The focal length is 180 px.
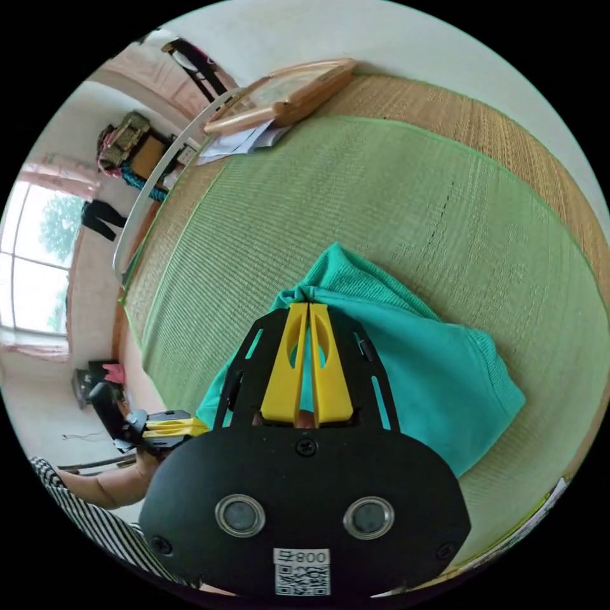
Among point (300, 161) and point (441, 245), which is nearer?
point (441, 245)

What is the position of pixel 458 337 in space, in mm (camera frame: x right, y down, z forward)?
(154, 26, 141)

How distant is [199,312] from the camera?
304mm

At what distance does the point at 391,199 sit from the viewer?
19.4cm

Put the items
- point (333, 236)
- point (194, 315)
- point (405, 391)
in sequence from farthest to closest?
1. point (194, 315)
2. point (333, 236)
3. point (405, 391)

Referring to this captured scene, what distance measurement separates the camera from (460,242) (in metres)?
0.158

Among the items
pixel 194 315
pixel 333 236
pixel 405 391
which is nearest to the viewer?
pixel 405 391

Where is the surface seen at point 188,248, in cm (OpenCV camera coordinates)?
(-27.4, -14.4, 34.7)

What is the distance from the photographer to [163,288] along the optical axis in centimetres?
37.3

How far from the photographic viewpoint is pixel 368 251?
20.3 centimetres

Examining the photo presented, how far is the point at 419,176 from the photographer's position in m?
0.178

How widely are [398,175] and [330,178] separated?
4.03 inches

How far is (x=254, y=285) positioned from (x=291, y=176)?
0.202 metres

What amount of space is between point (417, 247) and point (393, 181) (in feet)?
0.350

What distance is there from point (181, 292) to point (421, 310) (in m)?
0.432

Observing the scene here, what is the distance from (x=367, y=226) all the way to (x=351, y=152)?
154 mm

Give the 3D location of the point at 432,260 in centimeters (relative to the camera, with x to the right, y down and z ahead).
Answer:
(14.7, -5.8, 17.3)

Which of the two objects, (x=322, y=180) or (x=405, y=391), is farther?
(x=322, y=180)

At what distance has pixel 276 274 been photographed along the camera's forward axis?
247 mm

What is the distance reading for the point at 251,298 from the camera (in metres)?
0.259

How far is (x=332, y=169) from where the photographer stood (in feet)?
0.755

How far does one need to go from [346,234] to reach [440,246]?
0.388 ft

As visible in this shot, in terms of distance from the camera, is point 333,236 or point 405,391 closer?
point 405,391
